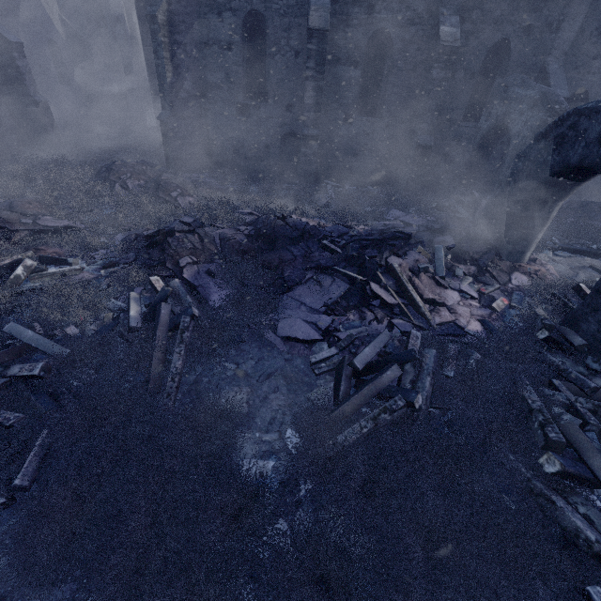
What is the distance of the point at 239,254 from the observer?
291 inches

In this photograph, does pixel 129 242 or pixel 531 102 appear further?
pixel 531 102

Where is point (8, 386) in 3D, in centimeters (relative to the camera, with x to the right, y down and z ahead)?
(-392, 115, 404)

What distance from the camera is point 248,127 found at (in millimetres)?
11977

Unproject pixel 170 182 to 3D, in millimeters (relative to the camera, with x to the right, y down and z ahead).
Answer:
(-4321, -3916, 9984)

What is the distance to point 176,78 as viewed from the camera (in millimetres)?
10344

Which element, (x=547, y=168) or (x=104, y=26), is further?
(x=104, y=26)

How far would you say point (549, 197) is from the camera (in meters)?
7.32

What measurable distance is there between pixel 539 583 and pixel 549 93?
1207 centimetres

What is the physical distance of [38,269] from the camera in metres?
6.48

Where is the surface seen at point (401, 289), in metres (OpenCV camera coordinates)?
(2.25, -0.24, 6.68)

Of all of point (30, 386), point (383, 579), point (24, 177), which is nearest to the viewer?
point (383, 579)

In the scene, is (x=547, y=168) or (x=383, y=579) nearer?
(x=383, y=579)

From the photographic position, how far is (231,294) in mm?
6293

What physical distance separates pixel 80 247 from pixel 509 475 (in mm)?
9204

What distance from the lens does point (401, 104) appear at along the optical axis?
11586mm

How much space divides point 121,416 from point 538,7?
1637 centimetres

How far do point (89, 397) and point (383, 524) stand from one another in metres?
3.95

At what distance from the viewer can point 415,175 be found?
11.8 meters

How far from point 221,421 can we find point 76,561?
1827 mm

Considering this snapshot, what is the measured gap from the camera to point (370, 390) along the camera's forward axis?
14.5ft

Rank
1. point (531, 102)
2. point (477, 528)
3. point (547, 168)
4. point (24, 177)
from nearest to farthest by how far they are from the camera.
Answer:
point (477, 528) → point (547, 168) → point (531, 102) → point (24, 177)

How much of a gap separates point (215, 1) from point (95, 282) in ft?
33.1
